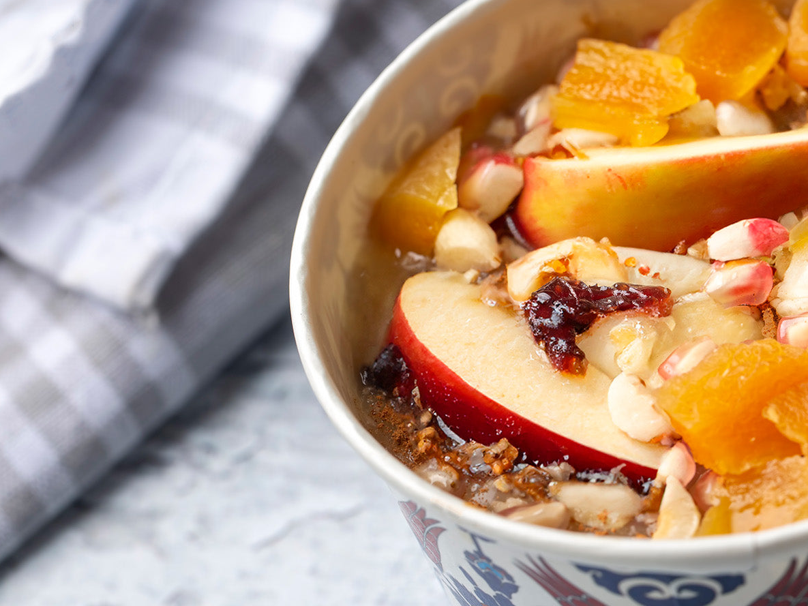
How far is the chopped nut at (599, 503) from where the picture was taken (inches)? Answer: Around 8.4 in
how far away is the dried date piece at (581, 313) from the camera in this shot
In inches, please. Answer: Around 8.8 in
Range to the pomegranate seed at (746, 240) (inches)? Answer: Around 9.0 in
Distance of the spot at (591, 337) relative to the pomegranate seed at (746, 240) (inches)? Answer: Around 1.0 in
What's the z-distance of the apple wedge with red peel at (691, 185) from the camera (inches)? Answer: Around 9.3 in
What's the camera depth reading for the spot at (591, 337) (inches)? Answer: Around 8.9 in
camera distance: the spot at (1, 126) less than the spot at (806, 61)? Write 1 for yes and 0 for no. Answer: 0
